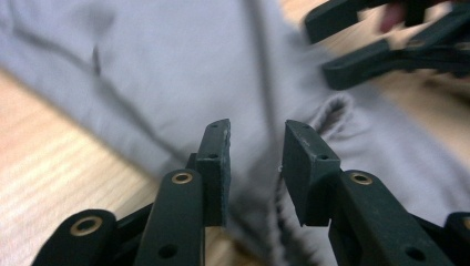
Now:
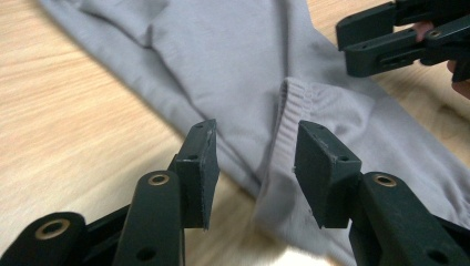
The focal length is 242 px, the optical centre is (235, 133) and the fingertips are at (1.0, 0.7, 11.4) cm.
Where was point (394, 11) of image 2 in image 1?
out of view
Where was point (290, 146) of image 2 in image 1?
[185, 84]
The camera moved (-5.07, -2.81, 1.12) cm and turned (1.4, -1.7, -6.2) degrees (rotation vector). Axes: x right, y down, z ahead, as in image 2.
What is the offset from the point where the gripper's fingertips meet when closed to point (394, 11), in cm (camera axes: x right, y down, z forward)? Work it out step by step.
Match in image 1: out of view, so can't triangulate
Depth: about 17.5 cm
Right of the camera: about 11.7 cm
Down from the camera: about -8.9 cm
Offset = (right, down, depth) - fingertips = (11.7, -8.9, 17.5) - (1.0, 0.7, 11.4) = (10.7, -9.6, 6.1) cm
Between the fingers? no
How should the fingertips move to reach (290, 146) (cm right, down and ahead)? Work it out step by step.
Match in image 1: (185, 84)
Lens distortion: small
With the camera's turn undone = (185, 84) rotated by (-1.4, 1.7, 6.2) degrees = (198, 86)
Parallax in x = 198 - 290 = -92 px
Pixels from centre = 198 - 235 = -37 px
Depth = (focal length * move right - pixels from centre * move ahead) / parallax = (242 * (-5.07) - (-37) * 1.12) / (-92) = (-1226.94 - (-41.44)) / (-92) = -1185.5 / (-92) = 12.9 cm
Right of the camera = (x - centre x) * depth / focal length = (290 - 235) * 12.9 / 242 = 2.9 cm
Down from the camera = (y - centre y) * depth / focal length = (146 - 133) * 12.9 / 242 = 0.7 cm
Offset = (right, down, depth) - fingertips = (2.9, 0.7, 12.9) - (1.0, 0.7, 11.4) = (1.9, 0.0, 1.5) cm
Between the fingers? maybe
